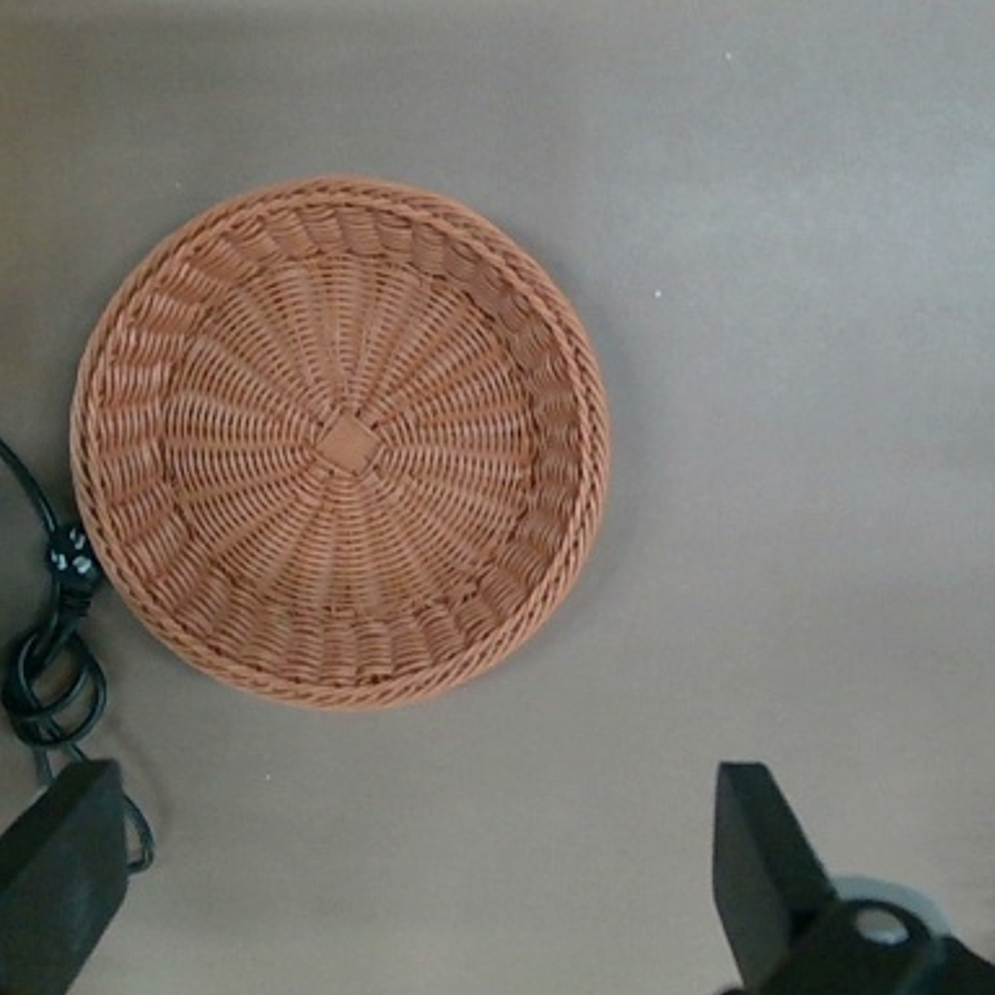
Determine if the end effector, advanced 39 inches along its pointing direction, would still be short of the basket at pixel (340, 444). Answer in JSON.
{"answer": false}
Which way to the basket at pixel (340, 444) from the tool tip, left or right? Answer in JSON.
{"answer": "left"}
